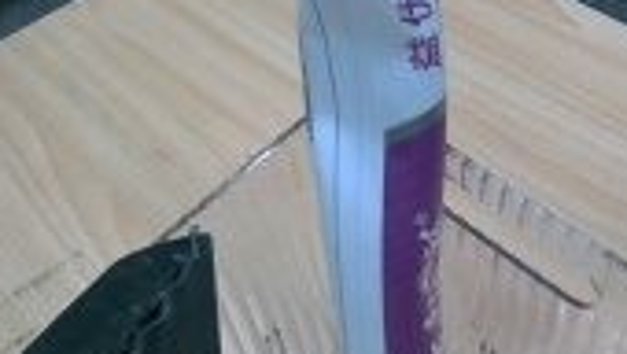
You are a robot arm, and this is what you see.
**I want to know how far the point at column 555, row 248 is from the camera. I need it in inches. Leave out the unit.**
7.0

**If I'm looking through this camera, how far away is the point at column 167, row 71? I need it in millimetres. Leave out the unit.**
408

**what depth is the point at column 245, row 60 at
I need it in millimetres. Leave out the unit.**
405

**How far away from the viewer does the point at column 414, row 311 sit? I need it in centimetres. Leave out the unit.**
19.9

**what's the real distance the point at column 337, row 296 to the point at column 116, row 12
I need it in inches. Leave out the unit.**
11.2

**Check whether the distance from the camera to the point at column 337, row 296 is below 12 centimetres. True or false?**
false

